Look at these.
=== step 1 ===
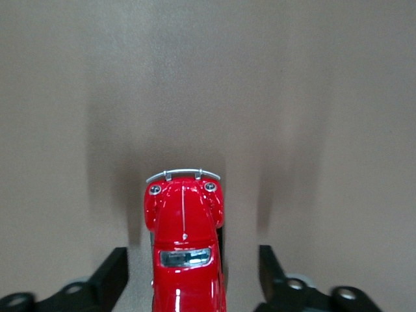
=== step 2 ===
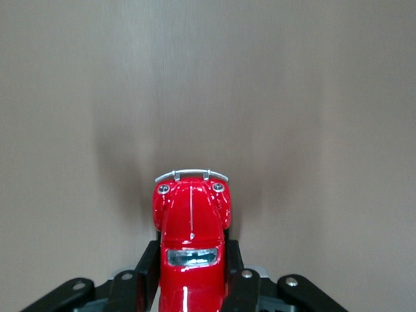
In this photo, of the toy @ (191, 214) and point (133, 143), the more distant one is point (133, 143).
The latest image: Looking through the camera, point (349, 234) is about 16.5 centimeters away.
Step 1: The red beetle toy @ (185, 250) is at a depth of 12.5 centimeters.
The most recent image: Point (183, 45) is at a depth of 14.5 centimeters.
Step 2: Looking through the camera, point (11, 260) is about 15.3 centimeters away.
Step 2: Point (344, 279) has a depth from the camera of 16.8 centimeters.
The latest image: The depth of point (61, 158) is 14.8 centimeters.
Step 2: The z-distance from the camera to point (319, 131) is 15.6 centimeters.
